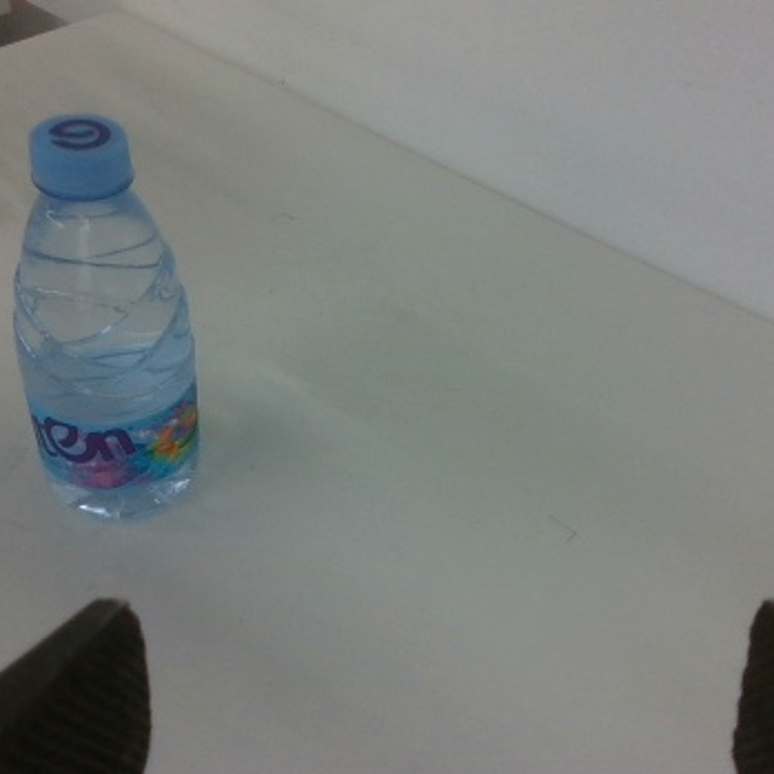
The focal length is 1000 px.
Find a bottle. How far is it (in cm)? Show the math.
Location: (111, 333)
Endpoints: (14, 326), (188, 302)
Apparent size = sqrt((188 - 14)**2 + (326 - 302)**2) = 176 px
Physical size ~ 6.2 cm
Distance from the camera = focal length * physical size / apparent size = 1000 * 6.2 / 176 = 35.2 cm
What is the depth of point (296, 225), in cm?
59.6
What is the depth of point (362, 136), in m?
0.679
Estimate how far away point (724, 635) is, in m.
0.407
